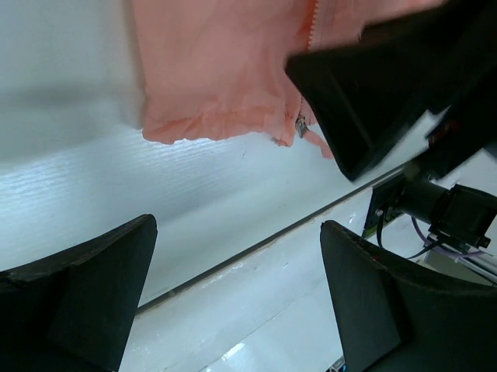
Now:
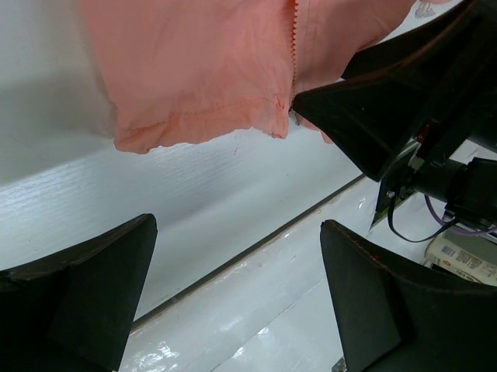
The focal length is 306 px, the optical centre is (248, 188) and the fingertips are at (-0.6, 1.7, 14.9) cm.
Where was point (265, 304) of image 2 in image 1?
[255, 309]
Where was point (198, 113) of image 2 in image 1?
[218, 114]
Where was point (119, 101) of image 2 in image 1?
[154, 94]
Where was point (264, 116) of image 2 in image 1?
[275, 123]
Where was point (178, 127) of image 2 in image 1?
[202, 124]
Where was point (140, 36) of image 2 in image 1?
[178, 40]
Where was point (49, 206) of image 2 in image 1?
[74, 186]
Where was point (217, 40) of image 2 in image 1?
[240, 52]
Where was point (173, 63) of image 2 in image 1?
[202, 67]
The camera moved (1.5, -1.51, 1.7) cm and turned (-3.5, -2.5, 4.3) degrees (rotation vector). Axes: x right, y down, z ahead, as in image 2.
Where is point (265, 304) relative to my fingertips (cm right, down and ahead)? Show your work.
Same point in image 1: (255, 309)
Lens distortion: small
Corrected for the turn = (255, 309) rotated by (3.5, 2.5, -4.3) degrees = (276, 287)
Disparity in y = 287 - 304 = -17 px
Pixels from centre = 287 - 188 = 99 px
Depth = (focal length × move down - pixels from centre × move ahead) / disparity = (306 × (-1.51) - 99 × 1.7) / (-17) = (-462.06 - 168.3) / (-17) = -630.36 / (-17) = 37.1 cm
Right of the camera = (x - centre x) × depth / focal length = (265 - 248) × 37.1 / 306 = 2.1 cm
Down from the camera = (y - centre y) × depth / focal length = (304 - 188) × 37.1 / 306 = 14.1 cm
Offset = (right, down, depth) - fingertips = (2.1, 14.1, 37.1) - (-0.6, 1.7, 14.9) = (2.7, 12.4, 22.2) cm
If I closed now, would that point be between the fingertips? no
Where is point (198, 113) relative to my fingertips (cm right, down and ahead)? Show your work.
Same point in image 1: (218, 114)
Lens distortion: small
Corrected for the turn = (218, 114) rotated by (3.5, 2.5, -4.3) degrees = (225, 96)
Disparity in x = 225 - 198 = 27 px
Pixels from centre = 225 - 248 = -23 px
Depth = (focal length × move right - pixels from centre × move ahead) / disparity = (306 × 1.5 - (-23) × 1.7) / 27 = (459 - (-39.1)) / 27 = 498.1 / 27 = 18.4 cm
Right of the camera = (x - centre x) × depth / focal length = (198 - 248) × 18.4 / 306 = -3.0 cm
Down from the camera = (y - centre y) × depth / focal length = (113 - 188) × 18.4 / 306 = -4.5 cm
Offset = (right, down, depth) - fingertips = (-3.0, -4.5, 18.4) - (-0.6, 1.7, 14.9) = (-2.4, -6.2, 3.5) cm
If I closed now, would that point be between the fingertips? no
